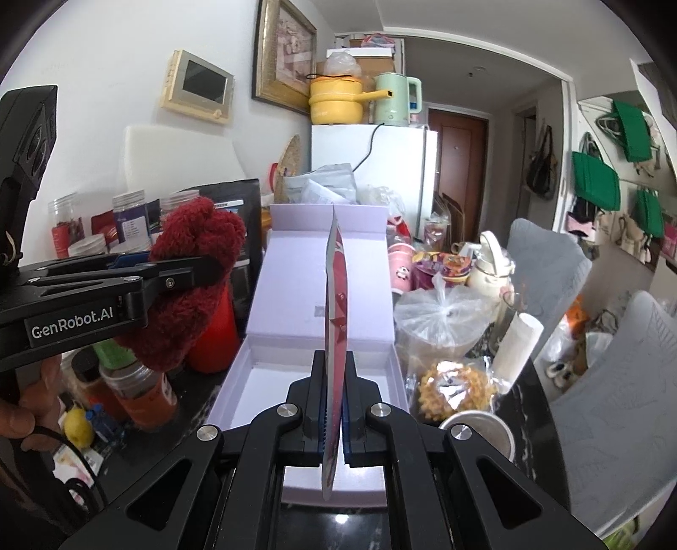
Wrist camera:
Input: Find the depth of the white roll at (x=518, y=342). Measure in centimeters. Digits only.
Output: 29.5
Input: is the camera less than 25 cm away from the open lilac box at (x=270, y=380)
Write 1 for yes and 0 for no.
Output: 0
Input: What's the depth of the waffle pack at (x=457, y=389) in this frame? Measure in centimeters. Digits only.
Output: 29.1
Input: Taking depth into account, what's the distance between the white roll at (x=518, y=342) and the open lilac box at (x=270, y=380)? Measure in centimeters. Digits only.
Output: 36.7
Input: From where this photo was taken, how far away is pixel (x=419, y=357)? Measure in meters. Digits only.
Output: 0.350
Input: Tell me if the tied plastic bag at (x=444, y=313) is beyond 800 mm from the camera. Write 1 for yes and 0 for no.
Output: 0
